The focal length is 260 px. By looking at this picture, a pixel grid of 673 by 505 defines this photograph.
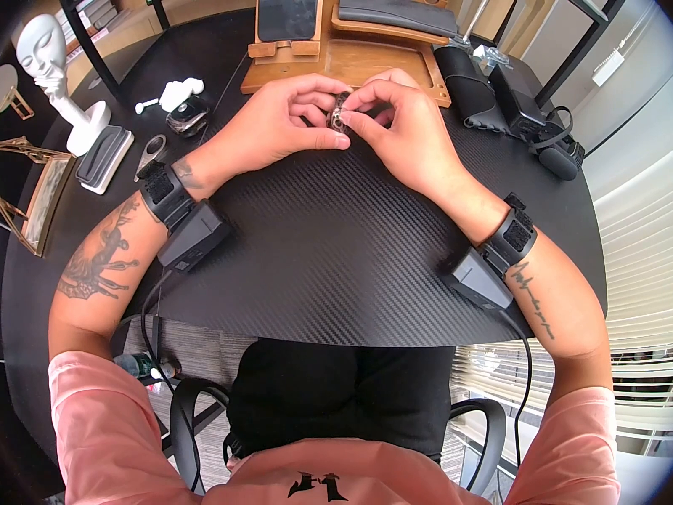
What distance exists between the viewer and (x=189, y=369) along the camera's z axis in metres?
0.86

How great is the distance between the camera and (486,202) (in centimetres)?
18.6

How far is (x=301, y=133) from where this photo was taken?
21.0 cm

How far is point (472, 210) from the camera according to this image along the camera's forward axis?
7.55 inches

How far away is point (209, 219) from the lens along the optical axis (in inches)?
7.53

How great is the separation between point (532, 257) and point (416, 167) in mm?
129

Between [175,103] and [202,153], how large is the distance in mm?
169

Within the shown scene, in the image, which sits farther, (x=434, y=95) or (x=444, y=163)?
(x=434, y=95)

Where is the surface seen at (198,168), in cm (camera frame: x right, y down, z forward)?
(-12.0, -7.2, 19.4)

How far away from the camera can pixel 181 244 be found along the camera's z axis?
0.19 m

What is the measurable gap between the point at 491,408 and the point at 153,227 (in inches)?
22.14

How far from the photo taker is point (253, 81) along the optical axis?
269 millimetres

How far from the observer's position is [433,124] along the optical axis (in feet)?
0.60

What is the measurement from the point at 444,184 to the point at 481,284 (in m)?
0.09

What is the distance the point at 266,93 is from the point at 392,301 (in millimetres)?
225

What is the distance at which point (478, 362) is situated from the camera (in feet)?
2.96

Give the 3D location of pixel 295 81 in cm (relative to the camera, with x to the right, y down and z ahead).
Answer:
(-3.9, -15.6, 19.8)

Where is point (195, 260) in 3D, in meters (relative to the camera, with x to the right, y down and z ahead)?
(-0.127, 0.008, 0.209)

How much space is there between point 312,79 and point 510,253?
0.24 meters
